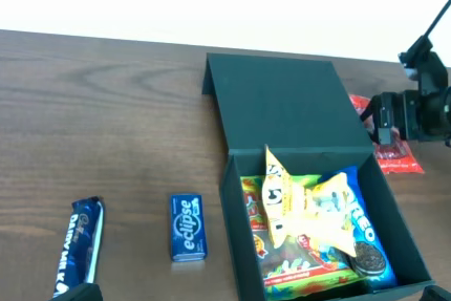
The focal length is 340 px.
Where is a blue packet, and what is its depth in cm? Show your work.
Location: (77, 271)
Endpoints: (63, 245), (98, 250)
Apparent span = sqrt((98 - 63)^2 + (250 - 245)^2) = 35 px
Physical span ≈ 3.4 cm
Distance from the camera = focal length * physical span / apparent span = 340 * 3.4 / 35 = 33.0 cm
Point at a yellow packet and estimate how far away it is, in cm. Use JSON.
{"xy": [307, 212], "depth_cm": 40.2}
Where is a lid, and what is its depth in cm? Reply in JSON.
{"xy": [286, 109], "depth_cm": 45.2}
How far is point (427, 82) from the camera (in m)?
0.44
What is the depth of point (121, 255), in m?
0.38
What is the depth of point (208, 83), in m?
0.53
